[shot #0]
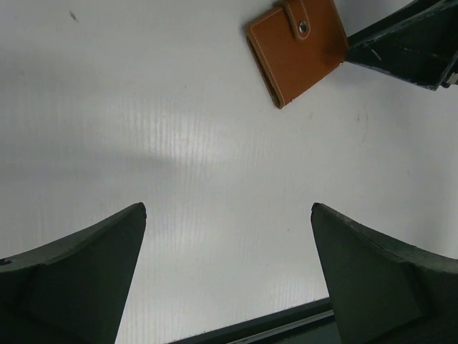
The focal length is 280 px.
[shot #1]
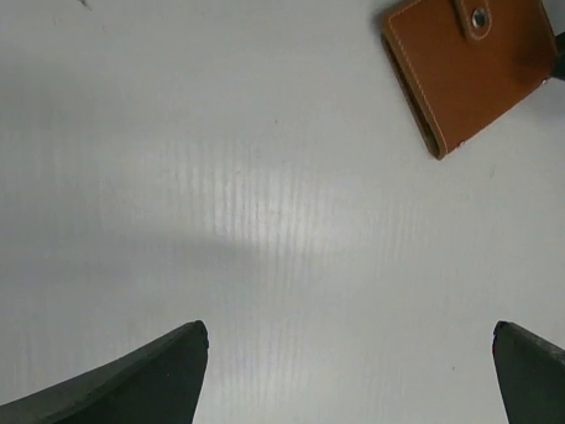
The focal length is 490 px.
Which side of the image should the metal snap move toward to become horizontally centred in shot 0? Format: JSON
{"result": "left"}
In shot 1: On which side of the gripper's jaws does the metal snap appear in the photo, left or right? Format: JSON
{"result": "right"}
